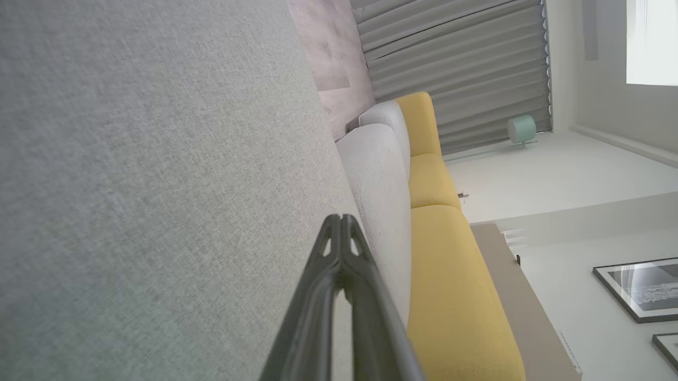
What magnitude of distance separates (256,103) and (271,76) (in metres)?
0.048

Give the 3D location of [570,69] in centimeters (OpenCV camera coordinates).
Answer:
(255.8, -146.5, 273.0)

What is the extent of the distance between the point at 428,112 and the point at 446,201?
1264 mm

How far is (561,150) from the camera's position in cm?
250.4

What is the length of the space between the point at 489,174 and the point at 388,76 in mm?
1702

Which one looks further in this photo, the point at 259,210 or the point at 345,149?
the point at 345,149

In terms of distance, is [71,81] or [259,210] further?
[259,210]

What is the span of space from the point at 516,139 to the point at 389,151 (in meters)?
2.403

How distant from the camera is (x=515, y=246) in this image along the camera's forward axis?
1.787m

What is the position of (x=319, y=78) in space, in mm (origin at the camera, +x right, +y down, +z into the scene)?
(-114, -715, 1485)

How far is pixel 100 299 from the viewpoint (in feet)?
0.299

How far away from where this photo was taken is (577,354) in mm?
1129

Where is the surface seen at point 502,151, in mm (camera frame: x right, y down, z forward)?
(1904, -585, 2975)

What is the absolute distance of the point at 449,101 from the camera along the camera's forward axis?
10.462ft

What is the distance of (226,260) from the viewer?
14.7 cm

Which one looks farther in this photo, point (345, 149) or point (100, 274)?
point (345, 149)

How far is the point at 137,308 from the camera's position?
0.102 m

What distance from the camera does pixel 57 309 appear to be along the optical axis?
0.080 metres

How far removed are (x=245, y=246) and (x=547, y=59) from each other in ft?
12.766

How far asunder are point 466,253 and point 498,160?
2082 mm

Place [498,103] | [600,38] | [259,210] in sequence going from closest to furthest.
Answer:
1. [259,210]
2. [600,38]
3. [498,103]

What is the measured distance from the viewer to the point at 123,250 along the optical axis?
10.1cm

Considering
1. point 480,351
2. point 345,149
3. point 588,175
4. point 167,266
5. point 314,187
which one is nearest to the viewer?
point 167,266
